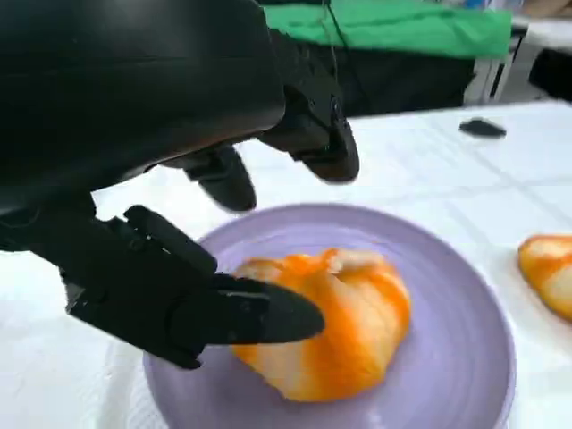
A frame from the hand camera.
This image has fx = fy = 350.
Estimate depth: the spot at pixel (428, 407). Answer: approximately 6.8 in
What's the z-distance of the spot at pixel (266, 186) from the camera? Answer: approximately 14.6 in
Which is at less depth: the spot at pixel (323, 403) or the spot at pixel (405, 94)? Answer: the spot at pixel (323, 403)
What is the Euclidean distance between the plate at (465, 357) and the spot at pixel (323, 403)? Answer: approximately 3.2 in
I want the one farther from the camera, the spot at pixel (407, 210) or the plate at (465, 357). Answer: the spot at pixel (407, 210)
